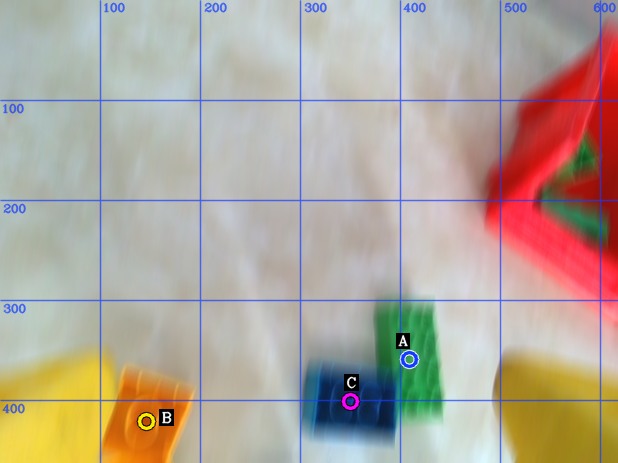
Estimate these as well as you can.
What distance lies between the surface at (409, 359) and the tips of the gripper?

14.5cm

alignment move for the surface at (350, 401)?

right: 2.4cm, down: 9.7cm

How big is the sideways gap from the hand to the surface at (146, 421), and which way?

left: 6.7cm

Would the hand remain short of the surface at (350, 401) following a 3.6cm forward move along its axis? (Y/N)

Y

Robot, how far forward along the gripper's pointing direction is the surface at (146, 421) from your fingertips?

3.8cm

